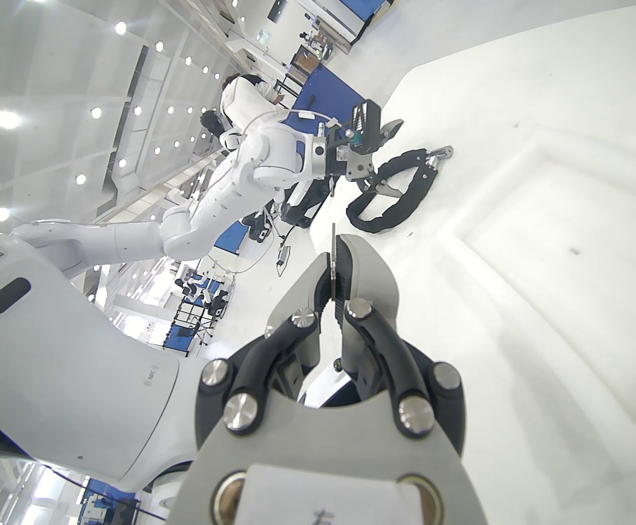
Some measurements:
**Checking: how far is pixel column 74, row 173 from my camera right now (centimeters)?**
I'd say 368.2 cm.

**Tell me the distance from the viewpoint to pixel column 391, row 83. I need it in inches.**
Around 99.3 in.

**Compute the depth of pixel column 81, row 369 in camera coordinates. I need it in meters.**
Approximately 0.325 m.

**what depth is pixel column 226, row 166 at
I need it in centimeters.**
Maybe 43.4 cm.

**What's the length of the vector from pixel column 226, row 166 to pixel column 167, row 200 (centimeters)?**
About 680.5 cm, straight-line.

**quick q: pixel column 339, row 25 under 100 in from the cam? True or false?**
False

